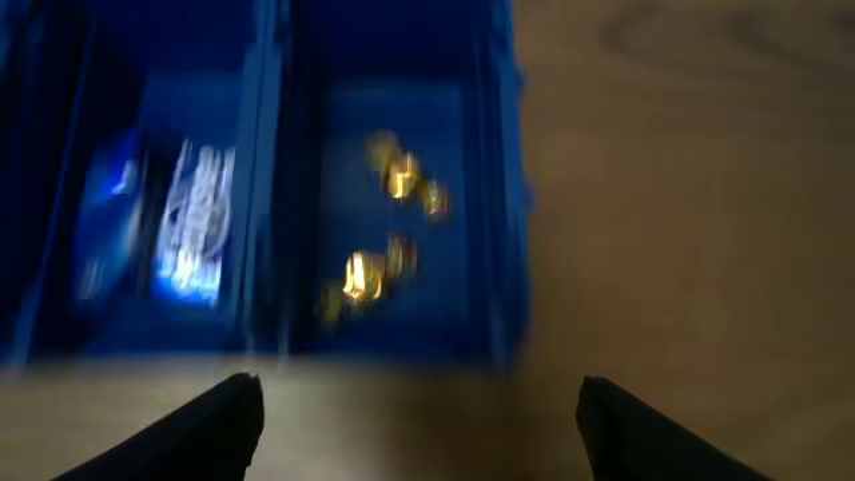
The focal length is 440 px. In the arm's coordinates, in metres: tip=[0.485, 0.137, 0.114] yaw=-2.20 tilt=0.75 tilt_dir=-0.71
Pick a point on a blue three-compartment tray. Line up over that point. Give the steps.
Blue three-compartment tray: pixel (274, 79)
Where the gripper would land: (410, 368)
Offset right in the image: about -0.057 m
Offset up in the image: about 0.103 m
Image right, in the arm's axes = (cos(yaw), sin(yaw)) = (cos(-2.20), sin(-2.20)) = (-0.589, -0.808)
Image up, in the arm's axes = (-sin(yaw), cos(yaw)) = (0.808, -0.589)
Move = offset right * image right + offset up * image up = -0.057 * (-0.589, -0.808) + 0.103 * (0.808, -0.589) = (0.117, -0.015) m
New position = tip + move = (0.485, 0.137) + (0.117, -0.015) = (0.602, 0.122) m
Length of the move = sqrt(0.117^2 + (-0.015)^2) = 0.118 m
Lined up before the move (within 0.02 m)? 0.118 >= 0.02, so no
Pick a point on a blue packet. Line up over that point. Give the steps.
Blue packet: pixel (191, 245)
Where the gripper would land: (410, 368)
Offset right in the image: about -0.100 m
Offset up in the image: about 0.049 m
Image right, in the arm's axes = (cos(yaw), sin(yaw)) = (cos(-2.20), sin(-2.20)) = (-0.589, -0.808)
Image up, in the arm's axes = (-sin(yaw), cos(yaw)) = (0.808, -0.589)
Move = offset right * image right + offset up * image up = -0.100 * (-0.589, -0.808) + 0.049 * (0.808, -0.589) = (0.098, 0.052) m
New position = tip + move = (0.485, 0.137) + (0.098, 0.052) = (0.583, 0.189) m
Length of the move = sqrt(0.098^2 + 0.052^2) = 0.111 m
Lined up before the move (within 0.02 m)? 0.111 >= 0.02, so no
